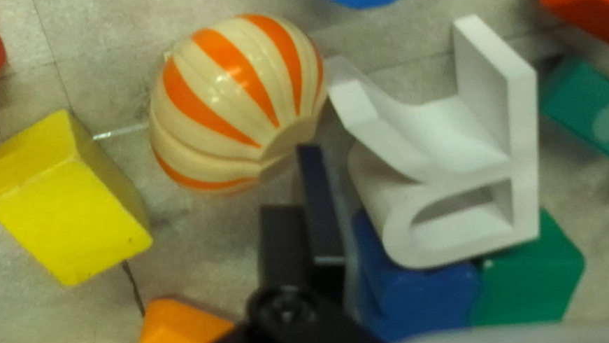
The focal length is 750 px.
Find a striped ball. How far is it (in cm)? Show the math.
Position in the image: (241, 92)
Edges: (156, 158), (313, 44)
Span in the image = √((313 - 156)² + (158 - 44)²) = 194 px
Actual span ≈ 5.3 cm
Distance from the camera = focal length × actual span / span in the image = 750 × 5.3 / 194 = 20.5 cm
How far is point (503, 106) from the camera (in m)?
0.219
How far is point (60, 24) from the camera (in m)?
0.224
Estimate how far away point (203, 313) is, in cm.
28.5
